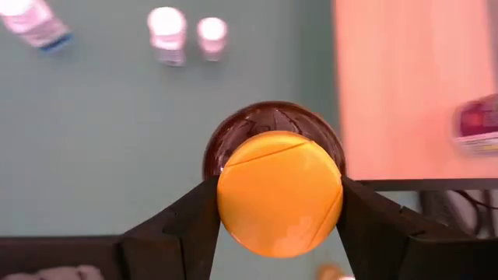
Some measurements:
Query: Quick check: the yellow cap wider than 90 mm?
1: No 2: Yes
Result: 1
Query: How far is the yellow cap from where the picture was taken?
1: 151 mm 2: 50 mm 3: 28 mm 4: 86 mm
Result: 4
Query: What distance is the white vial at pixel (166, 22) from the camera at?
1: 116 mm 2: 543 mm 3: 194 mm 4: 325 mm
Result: 4
